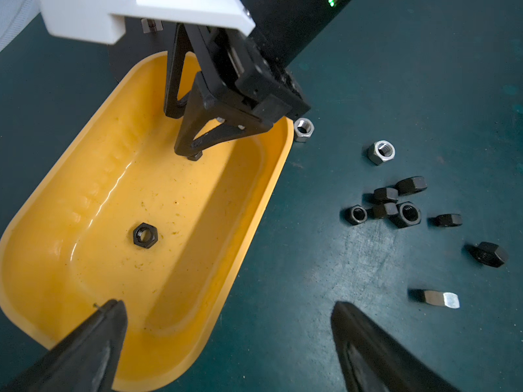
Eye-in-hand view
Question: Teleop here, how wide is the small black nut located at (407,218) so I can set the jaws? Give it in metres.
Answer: 0.030 metres.

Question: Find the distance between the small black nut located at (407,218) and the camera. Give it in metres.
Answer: 0.235 metres.

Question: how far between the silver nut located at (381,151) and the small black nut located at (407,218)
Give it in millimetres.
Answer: 76 millimetres.

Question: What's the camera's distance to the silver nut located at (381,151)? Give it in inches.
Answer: 10.2 inches.

